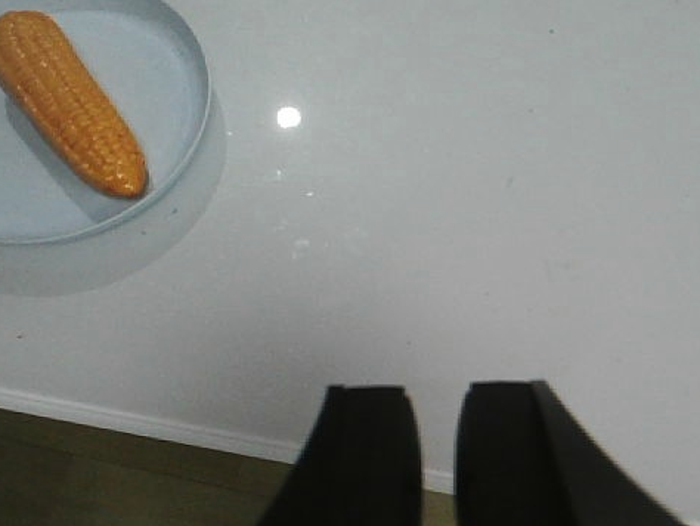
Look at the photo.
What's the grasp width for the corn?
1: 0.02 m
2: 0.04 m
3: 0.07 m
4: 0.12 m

2

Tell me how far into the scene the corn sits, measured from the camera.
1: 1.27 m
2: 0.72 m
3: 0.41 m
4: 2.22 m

3

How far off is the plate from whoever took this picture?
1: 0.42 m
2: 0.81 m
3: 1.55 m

1

